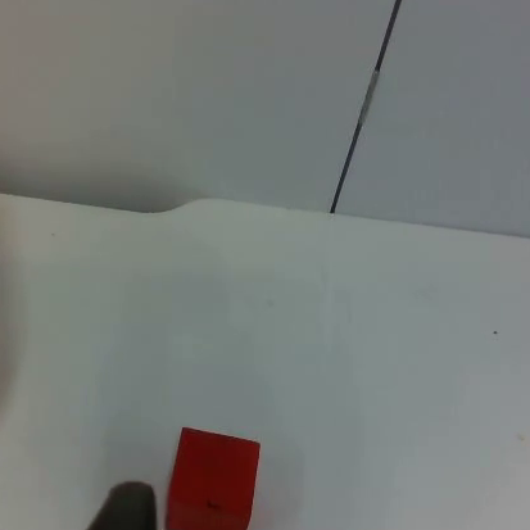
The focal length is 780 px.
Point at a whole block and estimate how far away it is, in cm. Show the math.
Location: (214, 485)
Opposite edges: (171, 478), (253, 495)
Size in pixels = sqrt((253 - 171)^2 + (495 - 478)^2) = 84 px
Actual size ≈ 4.9 cm
Distance from the camera = focal length * actual size / size in pixels = 780 * 4.9 / 84 = 45.5 cm
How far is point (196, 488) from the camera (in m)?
0.462
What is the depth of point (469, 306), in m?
0.638
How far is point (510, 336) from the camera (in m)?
0.621
